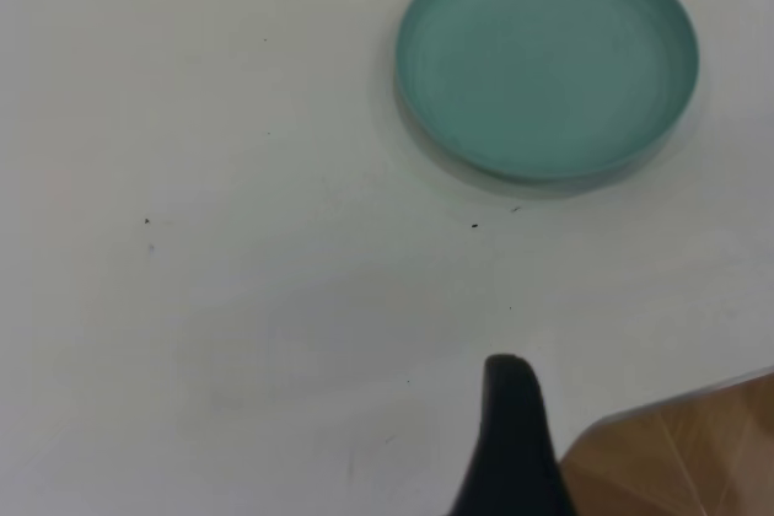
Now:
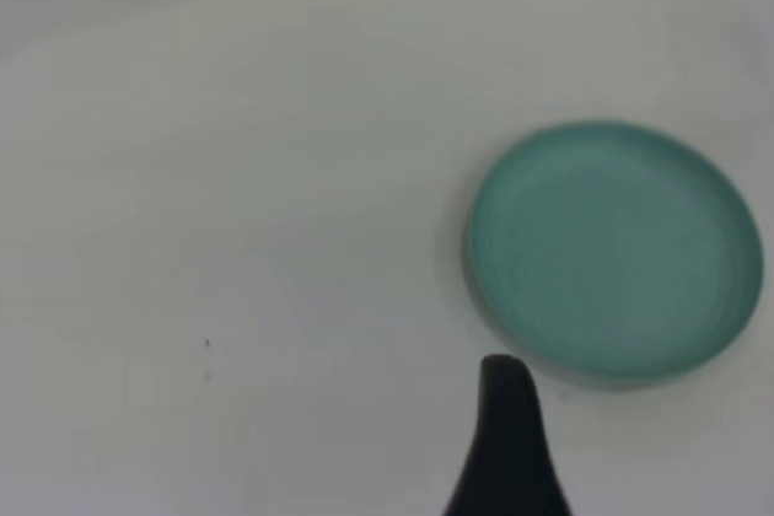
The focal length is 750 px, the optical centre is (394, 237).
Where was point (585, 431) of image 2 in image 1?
[544, 235]
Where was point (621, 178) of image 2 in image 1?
[548, 0]
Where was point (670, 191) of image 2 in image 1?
[599, 3]
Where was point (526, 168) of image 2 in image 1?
[450, 3]
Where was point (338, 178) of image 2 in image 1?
[263, 46]
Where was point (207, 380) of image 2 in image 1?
[153, 250]
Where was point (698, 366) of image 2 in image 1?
[649, 154]
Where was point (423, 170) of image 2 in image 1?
[348, 25]
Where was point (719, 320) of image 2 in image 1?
[665, 110]
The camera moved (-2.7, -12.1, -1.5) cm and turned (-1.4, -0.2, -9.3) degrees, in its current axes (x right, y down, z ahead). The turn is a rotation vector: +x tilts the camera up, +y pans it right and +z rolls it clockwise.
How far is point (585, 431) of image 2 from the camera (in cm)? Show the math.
Same point in image 1: (544, 235)
Lens distortion: small
With the camera's turn undone = (544, 235) rotated by (1.4, 0.2, 9.3) degrees = (547, 241)
Shift in y = 241 - 431 = -190 px
Pixels from centre = 241 - 237 = 4 px
Depth = (focal length * move down - pixels from centre * move ahead) / shift = (750 * (-12.1) - 4 * (-1.5)) / (-190) = (-9075 - (-6)) / (-190) = -9069 / (-190) = 47.7 cm
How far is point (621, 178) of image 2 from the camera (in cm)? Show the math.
Same point in image 1: (548, 0)
Lens distortion: small
With the camera's turn undone = (548, 0) rotated by (1.4, 0.2, 9.3) degrees = (590, 8)
Shift in y = 8 - 178 = -170 px
Pixels from centre = 8 - 237 = -229 px
Depth = (focal length * move down - pixels from centre * move ahead) / shift = (750 * (-12.1) - (-229) * (-1.5)) / (-170) = (-9075 - 343.5) / (-170) = -9418.5 / (-170) = 55.4 cm
